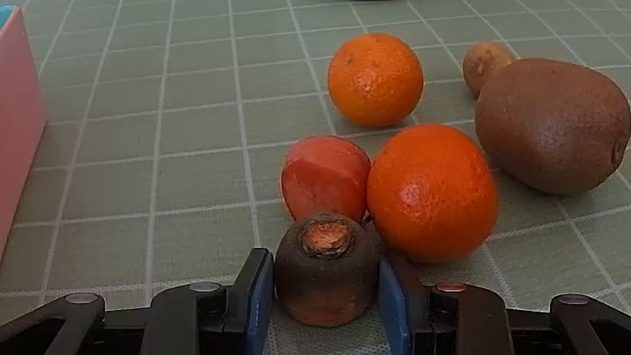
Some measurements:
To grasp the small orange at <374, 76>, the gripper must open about 0.04 meters.
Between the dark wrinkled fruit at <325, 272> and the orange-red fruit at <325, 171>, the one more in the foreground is the dark wrinkled fruit.
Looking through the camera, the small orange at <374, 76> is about 0.21 meters away.
